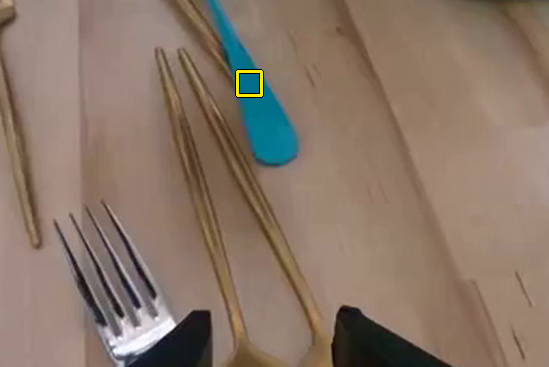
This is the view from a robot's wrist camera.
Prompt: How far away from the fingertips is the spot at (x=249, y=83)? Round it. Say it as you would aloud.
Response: sixteen centimetres

